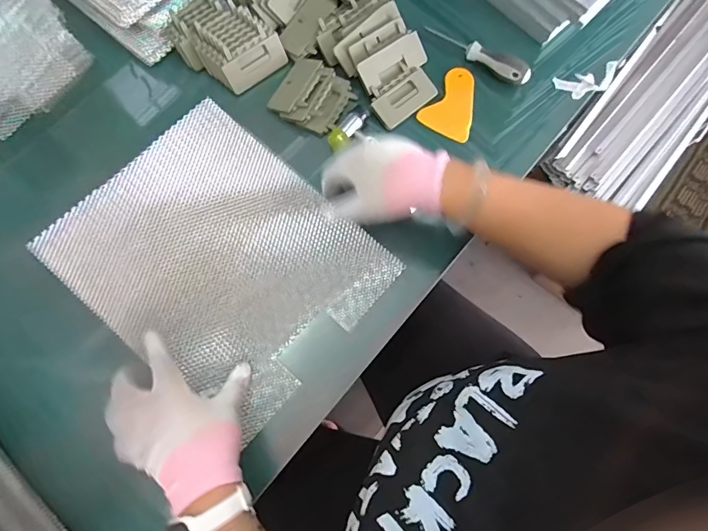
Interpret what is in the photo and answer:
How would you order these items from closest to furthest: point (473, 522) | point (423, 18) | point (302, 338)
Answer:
1. point (473, 522)
2. point (302, 338)
3. point (423, 18)

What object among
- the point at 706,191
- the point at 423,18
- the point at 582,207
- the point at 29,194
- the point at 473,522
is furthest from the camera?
the point at 706,191

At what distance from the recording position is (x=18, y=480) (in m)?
0.426

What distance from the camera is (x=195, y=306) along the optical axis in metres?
0.488

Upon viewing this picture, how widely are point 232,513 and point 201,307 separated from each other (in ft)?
0.716

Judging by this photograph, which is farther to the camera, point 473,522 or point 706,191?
point 706,191

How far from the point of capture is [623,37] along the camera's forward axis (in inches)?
27.83

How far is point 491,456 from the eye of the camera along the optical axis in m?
0.276

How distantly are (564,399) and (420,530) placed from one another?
12.2cm

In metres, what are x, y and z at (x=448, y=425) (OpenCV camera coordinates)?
(0.068, 0.114, 0.305)

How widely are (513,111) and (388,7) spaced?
279 millimetres

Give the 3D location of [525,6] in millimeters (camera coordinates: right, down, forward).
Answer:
(230, -346, 571)

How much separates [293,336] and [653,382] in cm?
34.1

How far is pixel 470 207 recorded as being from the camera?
0.405 m

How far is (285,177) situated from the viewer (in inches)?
20.85

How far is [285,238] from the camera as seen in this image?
1.689 feet

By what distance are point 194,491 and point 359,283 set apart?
261mm

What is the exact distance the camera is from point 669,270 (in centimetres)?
28.8

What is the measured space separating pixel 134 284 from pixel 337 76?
35.7cm

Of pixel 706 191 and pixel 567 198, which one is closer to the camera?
pixel 567 198

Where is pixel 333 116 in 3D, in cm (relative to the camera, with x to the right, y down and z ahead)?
(-2.7, -19.3, 55.1)

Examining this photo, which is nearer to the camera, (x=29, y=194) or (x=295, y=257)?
(x=295, y=257)

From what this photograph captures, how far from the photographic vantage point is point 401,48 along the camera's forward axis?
0.550m
